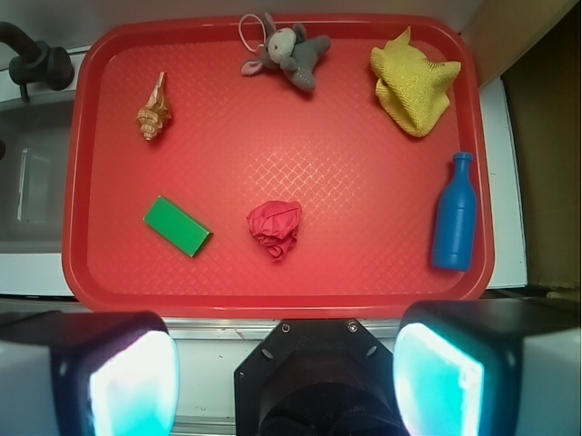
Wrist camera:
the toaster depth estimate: Not visible.
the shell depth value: 11 inches.
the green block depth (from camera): 11 inches.
